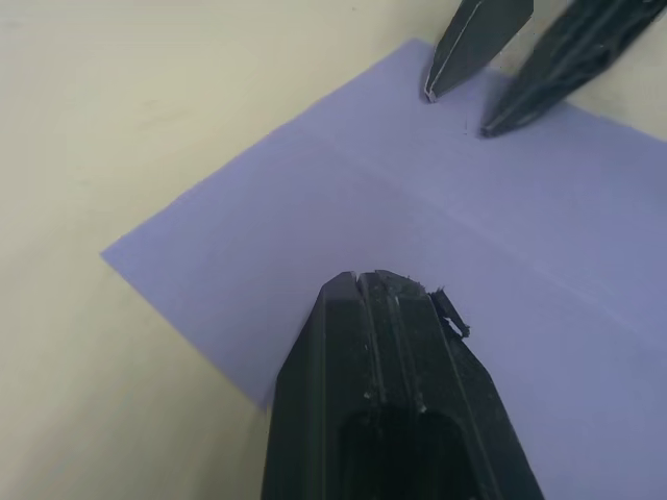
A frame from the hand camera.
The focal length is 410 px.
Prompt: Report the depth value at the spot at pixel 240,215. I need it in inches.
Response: About 4.2 in.

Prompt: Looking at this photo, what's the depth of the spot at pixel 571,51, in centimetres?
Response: Roughly 11.2 cm from the viewpoint.

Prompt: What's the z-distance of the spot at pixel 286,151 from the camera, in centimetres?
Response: The spot at pixel 286,151 sits about 12.6 cm away.

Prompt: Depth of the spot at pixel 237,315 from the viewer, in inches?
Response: It's roughly 3.5 in from the lens.

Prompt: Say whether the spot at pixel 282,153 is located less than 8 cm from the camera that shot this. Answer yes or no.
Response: No

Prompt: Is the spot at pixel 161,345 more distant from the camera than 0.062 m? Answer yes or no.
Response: Yes

